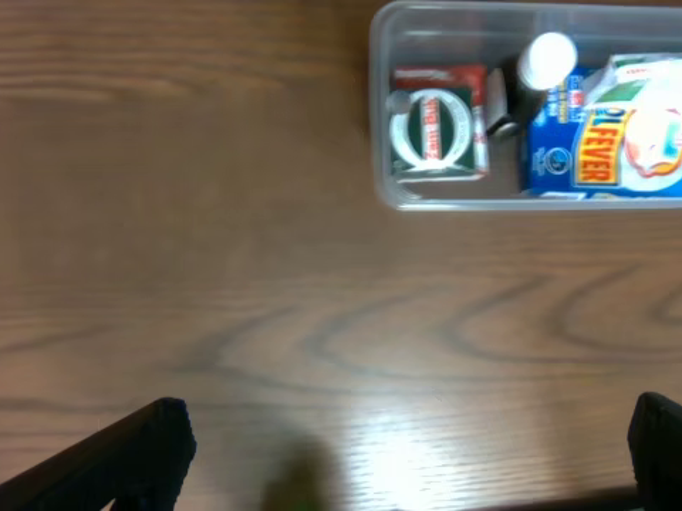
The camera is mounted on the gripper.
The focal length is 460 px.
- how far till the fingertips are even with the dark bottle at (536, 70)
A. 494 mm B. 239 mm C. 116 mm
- B
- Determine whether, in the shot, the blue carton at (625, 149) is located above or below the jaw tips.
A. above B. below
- A
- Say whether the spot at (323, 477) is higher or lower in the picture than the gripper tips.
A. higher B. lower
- B
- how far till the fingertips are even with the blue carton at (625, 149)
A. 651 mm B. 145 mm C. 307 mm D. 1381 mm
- C
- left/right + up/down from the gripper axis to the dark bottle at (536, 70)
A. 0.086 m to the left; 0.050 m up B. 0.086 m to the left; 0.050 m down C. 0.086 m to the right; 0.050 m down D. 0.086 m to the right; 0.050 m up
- D
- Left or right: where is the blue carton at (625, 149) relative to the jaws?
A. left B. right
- B
